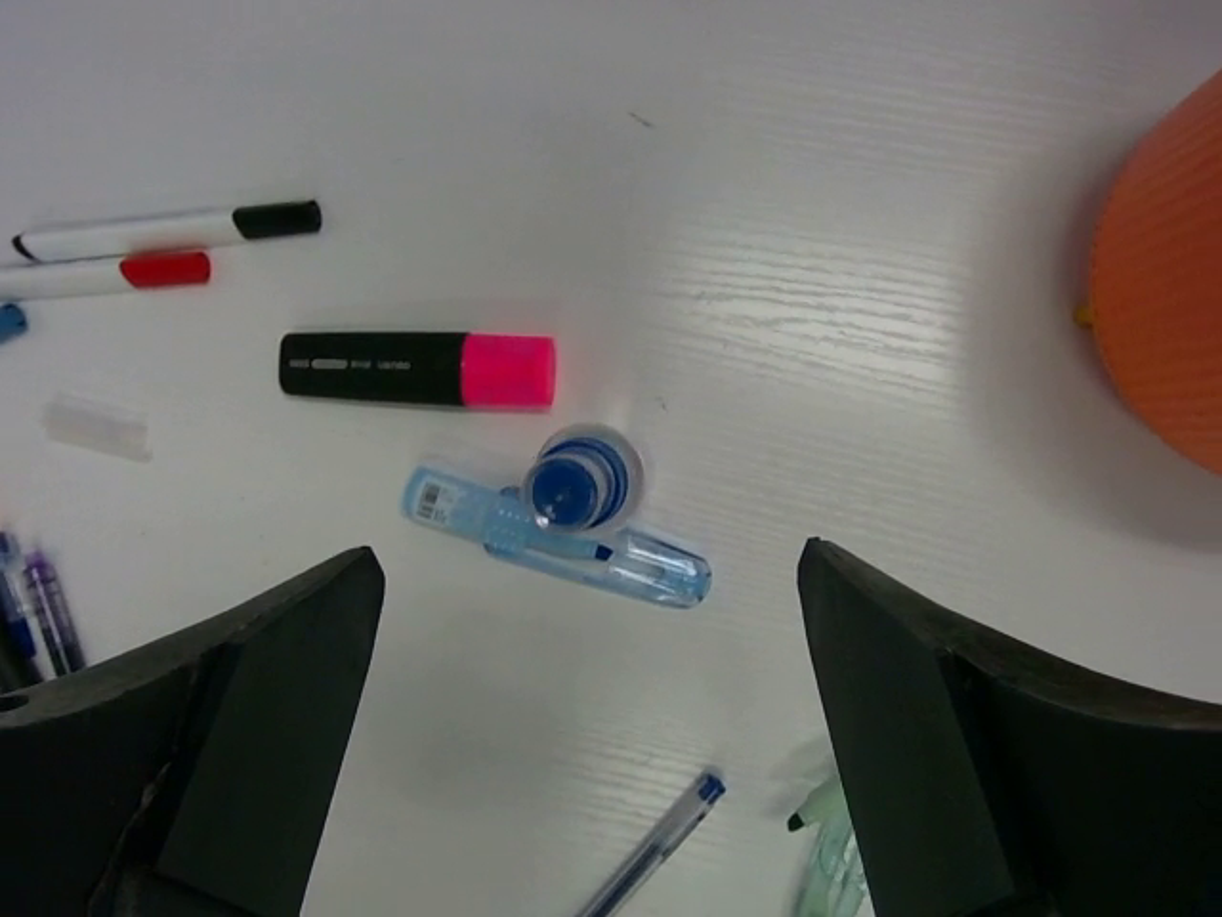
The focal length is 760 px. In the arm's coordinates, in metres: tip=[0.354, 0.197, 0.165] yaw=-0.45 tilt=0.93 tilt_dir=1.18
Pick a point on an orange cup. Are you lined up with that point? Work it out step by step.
Orange cup: at (1156, 253)
Where the gripper would land, going straight down: (630, 535)
Error right in the image ≈ 0.155 m
Error up in the image ≈ 0.080 m
Image right, in the arm's axes = (cos(yaw), sin(yaw)) = (cos(-0.45), sin(-0.45)) = (0.900, -0.435)
Image up, in the arm's axes = (-sin(yaw), cos(yaw)) = (0.435, 0.900)
Move = error right × image right + error up × image up = 0.155 × (0.900, -0.435) + 0.080 × (0.435, 0.900) = (0.174, 0.005) m
New position = tip + move = (0.354, 0.197) + (0.174, 0.005) = (0.528, 0.202) m
Distance to move = √(0.174² + 0.005²) = 0.174 m
Lined up (within 0.02 m)? 0.174 ≥ 0.02, so no
